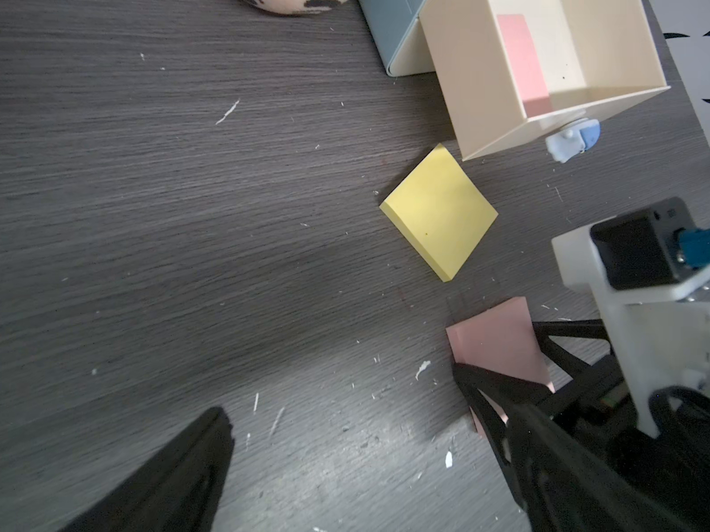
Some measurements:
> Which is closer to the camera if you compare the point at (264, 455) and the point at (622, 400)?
The point at (622, 400)
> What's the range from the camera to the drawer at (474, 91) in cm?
17.4 cm
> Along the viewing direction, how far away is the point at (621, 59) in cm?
23.1 cm
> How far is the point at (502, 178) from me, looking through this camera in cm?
27.6 cm
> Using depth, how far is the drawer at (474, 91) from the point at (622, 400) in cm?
17.1 cm
